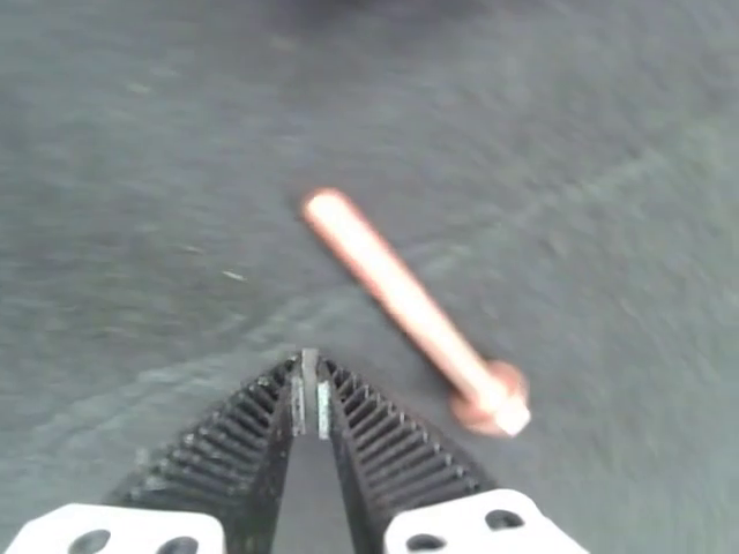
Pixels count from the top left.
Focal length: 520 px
Q: Would the spot at column 52, row 449 be farther from the viewpoint than the spot at column 401, row 128? Return JSON.
A: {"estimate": true}
Q: The spot at column 487, row 321 and the spot at column 682, row 100: which of them is farther from the lens? Return JSON.
A: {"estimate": "spot at column 487, row 321"}
Q: Can you measure the spot at column 721, row 77 to the spot at column 455, row 489? Measure in meters. Return JSON.
A: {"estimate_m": 0.099}
Q: Tell me the distance from the viewpoint to the spot at column 721, row 77. Measure in meters. Return JSON.
A: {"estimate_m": 0.108}
Q: Checking: how far is the spot at column 333, row 312 from my camera right now? Measure in meters. Return JSON.
A: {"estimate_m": 0.131}
Q: From this vantage point, how far off is the spot at column 455, row 489? Measure in meters. Return JSON.
A: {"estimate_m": 0.085}
